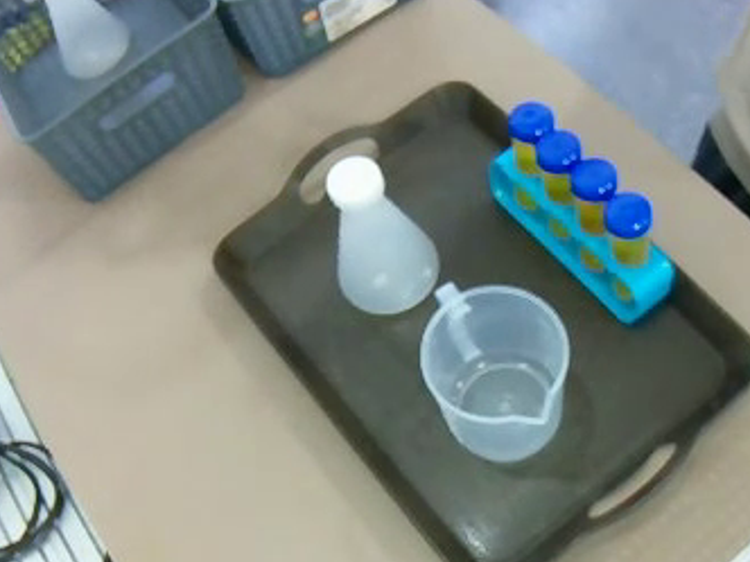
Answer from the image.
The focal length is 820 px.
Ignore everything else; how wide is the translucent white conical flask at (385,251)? Somewhere near 6.1 cm.
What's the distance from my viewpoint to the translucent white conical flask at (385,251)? Roughly 60.9 cm.
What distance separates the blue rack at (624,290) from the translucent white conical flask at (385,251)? Around 18.3 cm.
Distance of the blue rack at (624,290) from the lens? Somewhere near 61.2 cm.
